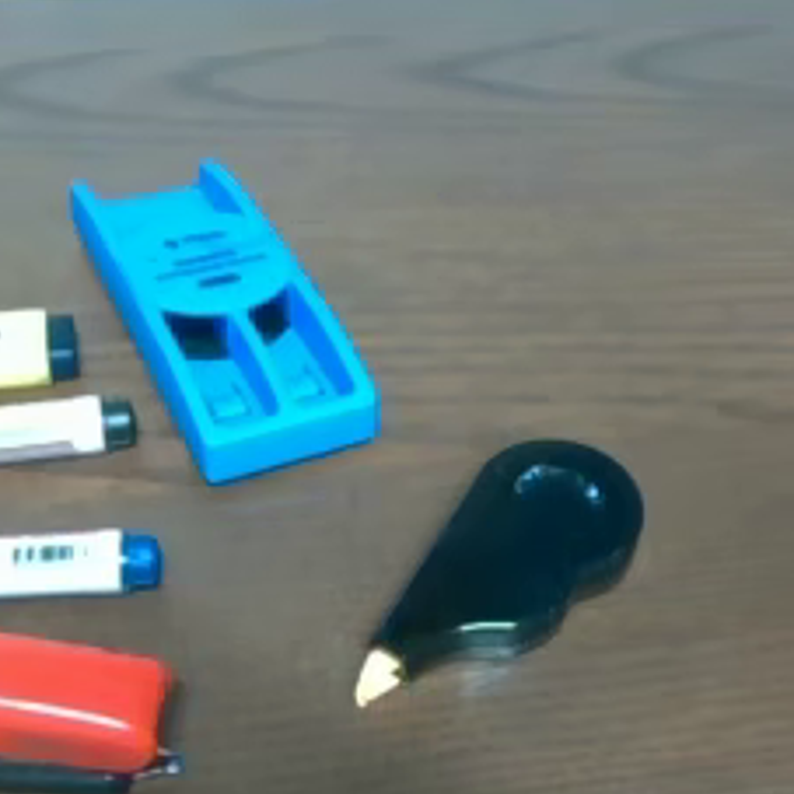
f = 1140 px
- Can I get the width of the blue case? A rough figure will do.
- 54 millimetres.
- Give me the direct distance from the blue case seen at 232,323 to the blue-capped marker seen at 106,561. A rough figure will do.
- 88 millimetres.
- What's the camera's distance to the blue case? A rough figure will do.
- 333 millimetres.
